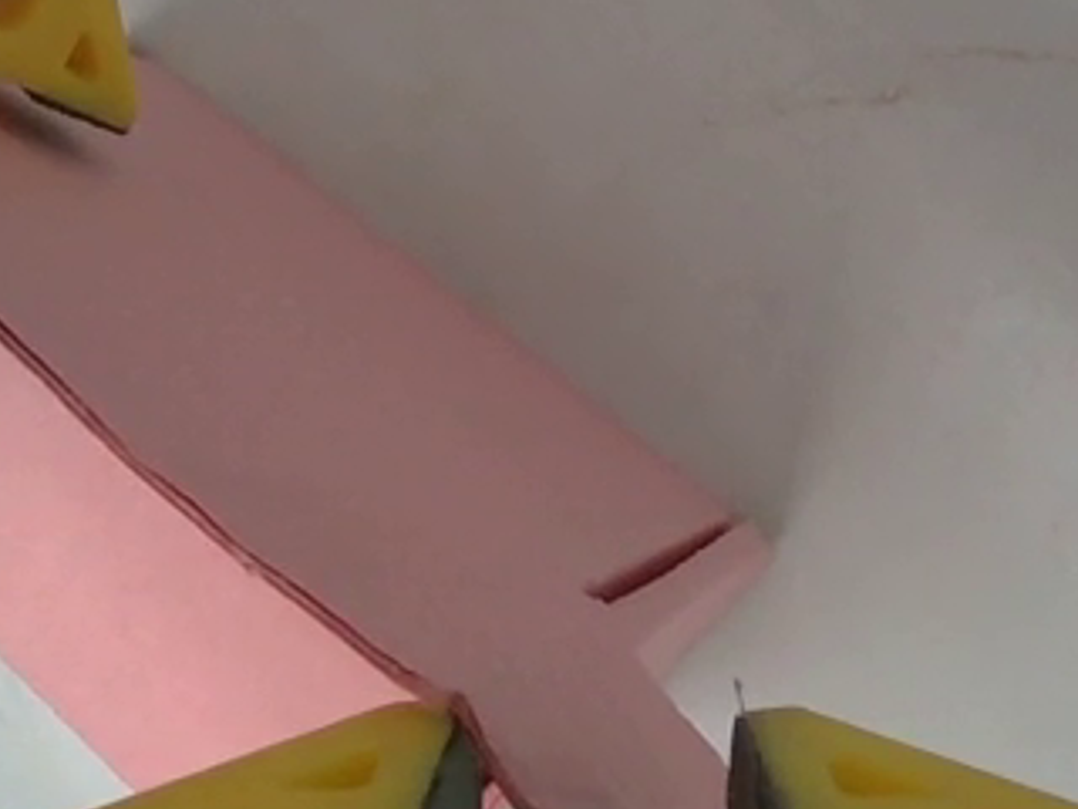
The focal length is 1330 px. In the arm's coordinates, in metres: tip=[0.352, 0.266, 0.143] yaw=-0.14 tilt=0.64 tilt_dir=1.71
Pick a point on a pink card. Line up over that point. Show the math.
Pink card: at (193, 443)
Spot straight below the gripper: (759, 609)
Offset right in the picture ~ -0.042 m
Offset up in the picture ~ 0.023 m
Picture right, in the arm's axes = (cos(yaw), sin(yaw)) = (cos(-0.14), sin(-0.14)) = (0.990, -0.140)
Picture up, in the arm's axes = (-sin(yaw), cos(yaw)) = (0.140, 0.990)
Move = offset right * picture right + offset up * picture up = -0.042 * (0.990, -0.140) + 0.023 * (0.140, 0.990) = (-0.038, 0.029) m
Goal = tip + move = (0.352, 0.266) + (-0.038, 0.029) = (0.314, 0.295) m
Distance to move = sqrt((-0.038)**2 + 0.029**2) = 0.048 m
Lined up before moving (within 0.02 m)? 0.048 >= 0.02, so no
